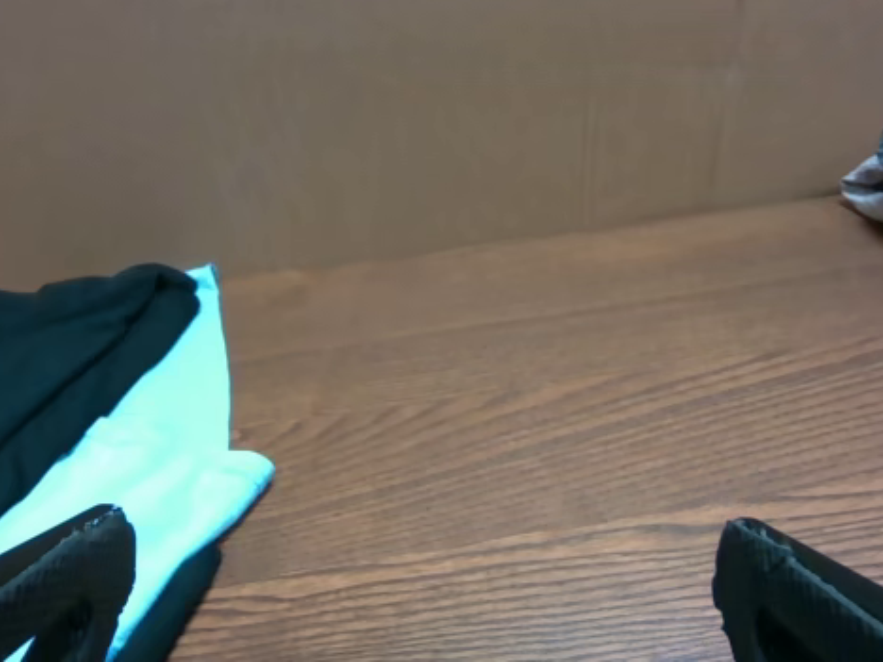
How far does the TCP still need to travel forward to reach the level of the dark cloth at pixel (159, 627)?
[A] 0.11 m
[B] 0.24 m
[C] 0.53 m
A
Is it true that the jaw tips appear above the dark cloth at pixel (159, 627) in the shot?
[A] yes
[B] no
A
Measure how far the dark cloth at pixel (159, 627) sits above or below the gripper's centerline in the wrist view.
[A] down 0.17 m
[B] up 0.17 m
A
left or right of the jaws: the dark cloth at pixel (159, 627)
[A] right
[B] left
B
